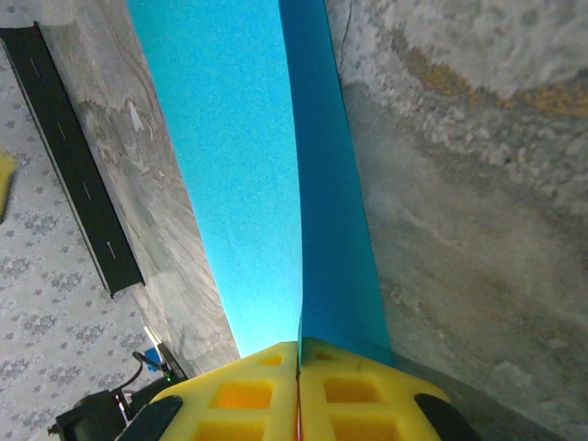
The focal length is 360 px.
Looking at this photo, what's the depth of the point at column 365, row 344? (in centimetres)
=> Approximately 8.7 cm.
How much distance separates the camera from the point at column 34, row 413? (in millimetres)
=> Approximately 652 mm.
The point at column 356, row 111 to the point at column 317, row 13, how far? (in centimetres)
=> Approximately 1.9 cm.
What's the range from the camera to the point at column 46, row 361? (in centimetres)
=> Approximately 65.5 cm.
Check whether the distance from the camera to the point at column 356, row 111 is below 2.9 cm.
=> No.
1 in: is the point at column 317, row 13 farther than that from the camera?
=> Yes.
